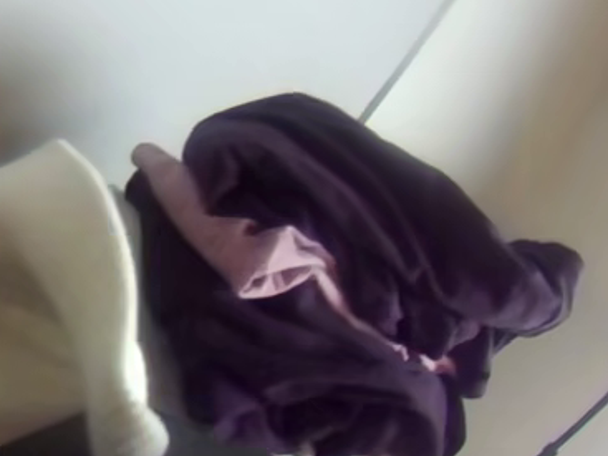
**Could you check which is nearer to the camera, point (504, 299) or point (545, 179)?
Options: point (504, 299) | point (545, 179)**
point (504, 299)

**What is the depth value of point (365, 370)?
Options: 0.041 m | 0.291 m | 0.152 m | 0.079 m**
0.291 m

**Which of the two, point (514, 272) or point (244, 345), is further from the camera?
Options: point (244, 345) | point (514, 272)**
point (514, 272)

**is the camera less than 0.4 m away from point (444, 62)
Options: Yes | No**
No

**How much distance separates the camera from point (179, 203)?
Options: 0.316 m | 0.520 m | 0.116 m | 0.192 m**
0.316 m

